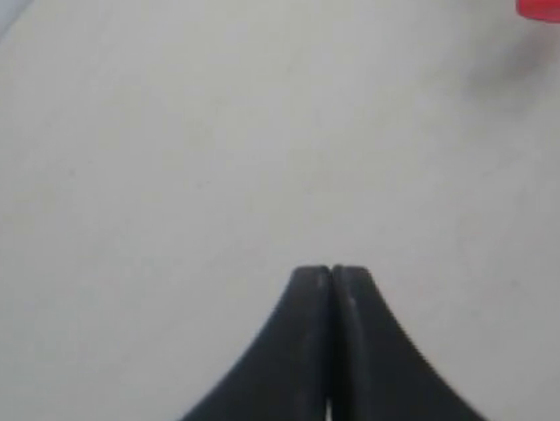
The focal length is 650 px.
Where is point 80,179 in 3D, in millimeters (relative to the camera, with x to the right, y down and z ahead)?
(-136, -22, 462)

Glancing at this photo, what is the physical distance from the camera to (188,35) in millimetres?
407

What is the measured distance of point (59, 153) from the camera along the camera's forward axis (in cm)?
47.7

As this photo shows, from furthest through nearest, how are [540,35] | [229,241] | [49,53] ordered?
[49,53] > [229,241] > [540,35]

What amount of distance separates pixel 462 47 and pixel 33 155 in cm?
33.1

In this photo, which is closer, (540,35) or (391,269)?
(540,35)

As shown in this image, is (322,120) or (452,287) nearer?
(452,287)

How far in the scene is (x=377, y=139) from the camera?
1.069 feet

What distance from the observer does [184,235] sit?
0.402m

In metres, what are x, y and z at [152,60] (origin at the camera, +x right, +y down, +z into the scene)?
(-0.083, -0.097, 0.425)

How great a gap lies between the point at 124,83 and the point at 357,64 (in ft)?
0.587

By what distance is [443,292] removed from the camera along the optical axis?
30.3cm

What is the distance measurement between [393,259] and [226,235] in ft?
0.349

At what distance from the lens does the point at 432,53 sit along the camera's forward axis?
308 mm

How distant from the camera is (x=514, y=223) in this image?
0.932 ft

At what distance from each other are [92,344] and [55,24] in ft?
0.755

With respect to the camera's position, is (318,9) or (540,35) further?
(318,9)

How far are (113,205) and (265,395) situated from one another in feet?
1.238

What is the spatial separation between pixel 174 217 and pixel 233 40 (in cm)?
11.3

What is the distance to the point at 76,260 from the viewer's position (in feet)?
1.505

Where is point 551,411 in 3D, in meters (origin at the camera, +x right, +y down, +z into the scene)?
(0.112, 0.082, 0.274)

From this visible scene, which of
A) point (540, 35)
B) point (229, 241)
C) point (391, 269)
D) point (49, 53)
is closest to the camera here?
point (540, 35)

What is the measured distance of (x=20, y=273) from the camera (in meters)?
0.494
